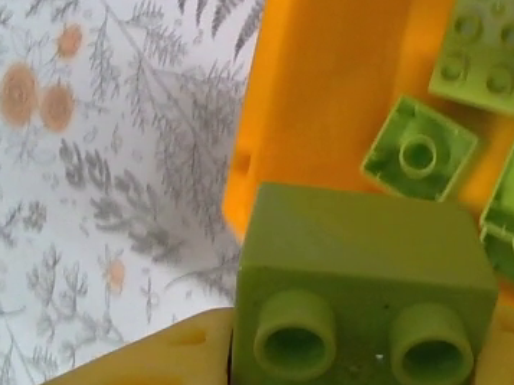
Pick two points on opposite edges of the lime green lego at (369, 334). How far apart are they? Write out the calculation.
True span ≈ 3.2 cm
Endpoints: (235, 321), (481, 346)
Span in the image = √((481 − 235)² + (346 − 321)²) = 247 px
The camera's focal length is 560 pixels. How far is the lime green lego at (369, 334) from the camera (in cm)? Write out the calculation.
Depth = focal length × true span / span in the image = 560 × 3.2 / 247 = 7.3 cm
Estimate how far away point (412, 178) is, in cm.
19.5
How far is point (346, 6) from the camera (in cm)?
18.0
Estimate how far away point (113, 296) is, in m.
0.293
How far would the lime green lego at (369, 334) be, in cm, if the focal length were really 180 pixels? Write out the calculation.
Depth = focal length × true span / span in the image = 180 × 3.2 / 247 = 2.3 cm
